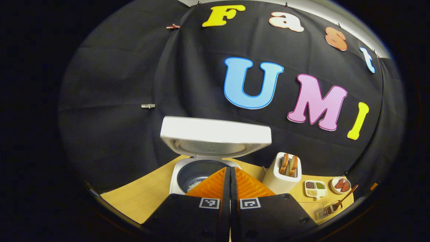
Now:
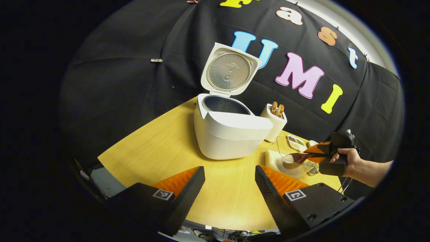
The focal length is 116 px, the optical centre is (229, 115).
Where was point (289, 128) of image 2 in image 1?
[309, 168]
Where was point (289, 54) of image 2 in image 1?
[299, 76]
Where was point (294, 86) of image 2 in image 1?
[312, 121]
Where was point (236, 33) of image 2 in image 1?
[227, 61]
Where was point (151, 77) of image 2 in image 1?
[145, 125]
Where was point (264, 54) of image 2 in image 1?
[268, 83]
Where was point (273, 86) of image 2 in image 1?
[286, 125]
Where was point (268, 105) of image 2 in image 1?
[278, 158]
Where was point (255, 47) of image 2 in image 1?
[254, 77]
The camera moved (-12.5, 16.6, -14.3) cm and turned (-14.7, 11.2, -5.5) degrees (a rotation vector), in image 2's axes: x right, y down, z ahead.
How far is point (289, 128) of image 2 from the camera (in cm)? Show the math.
Same point in image 1: (309, 168)
Lens distortion: too large to triangulate
Depth by eye ≈ 86.3 cm
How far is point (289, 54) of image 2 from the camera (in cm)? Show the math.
Same point in image 1: (299, 76)
Lens distortion: too large to triangulate
Depth by eye ≈ 64.0 cm
